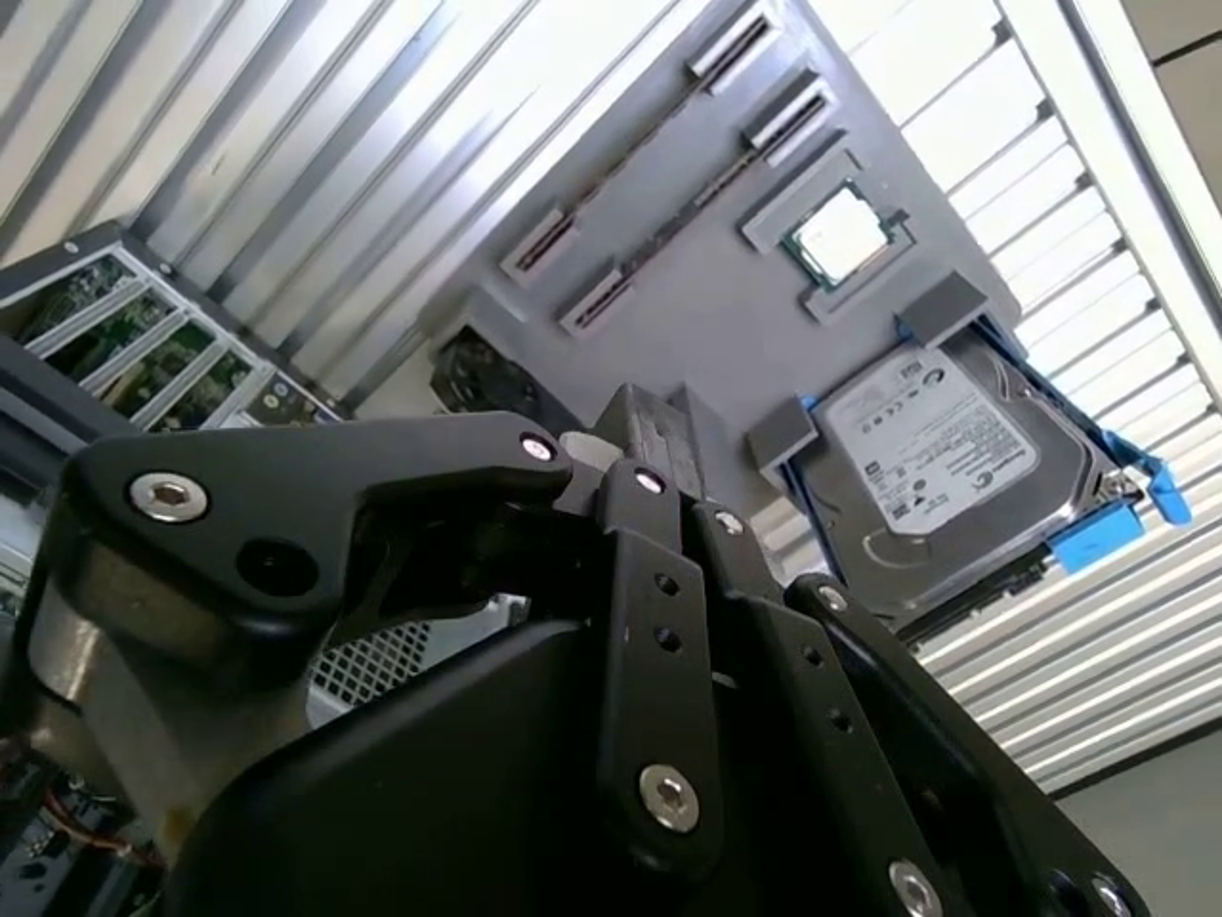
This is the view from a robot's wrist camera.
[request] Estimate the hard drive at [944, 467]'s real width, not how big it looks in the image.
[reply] about 100 millimetres
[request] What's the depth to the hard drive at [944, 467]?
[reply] about 295 millimetres
